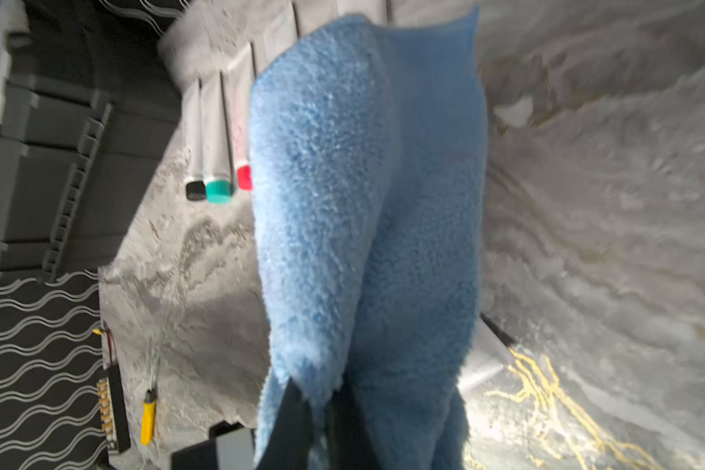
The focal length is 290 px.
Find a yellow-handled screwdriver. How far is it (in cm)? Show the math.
Location: (149, 404)
Opposite edges: (146, 445), (150, 388)
Apparent size = sqrt((150 - 146)**2 + (445 - 388)**2) = 57 px
Actual size ~ 9.1 cm
Distance from the camera = focal length * actual size / apparent size = 290 * 9.1 / 57 = 46.3 cm
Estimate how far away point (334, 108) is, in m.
0.083
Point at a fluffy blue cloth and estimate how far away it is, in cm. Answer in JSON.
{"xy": [346, 152], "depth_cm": 8.1}
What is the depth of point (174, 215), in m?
0.463
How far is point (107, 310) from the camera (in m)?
0.642
